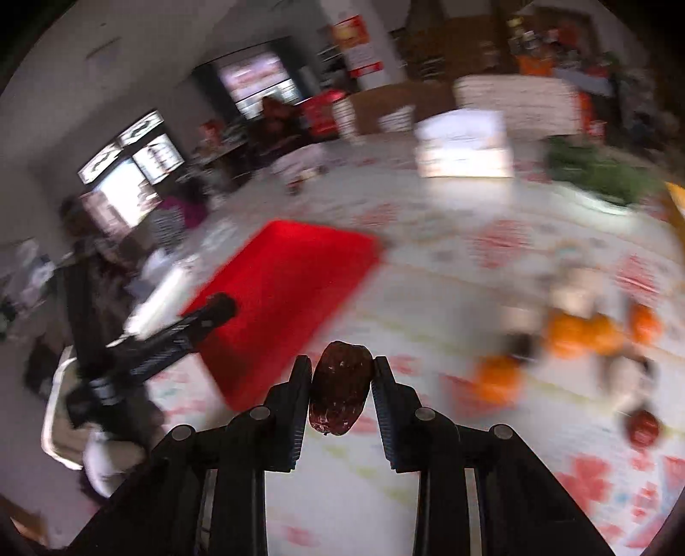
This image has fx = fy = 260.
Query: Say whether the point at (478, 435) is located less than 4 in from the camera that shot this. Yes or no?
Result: Yes
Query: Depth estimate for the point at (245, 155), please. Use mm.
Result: Maybe 3366 mm.
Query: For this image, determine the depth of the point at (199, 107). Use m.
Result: It's roughly 3.610 m from the lens.
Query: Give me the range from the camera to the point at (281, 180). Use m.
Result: Roughly 0.714 m from the viewpoint.
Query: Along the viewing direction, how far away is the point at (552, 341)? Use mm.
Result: The depth is 145 mm.
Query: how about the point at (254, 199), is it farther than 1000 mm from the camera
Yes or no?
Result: No
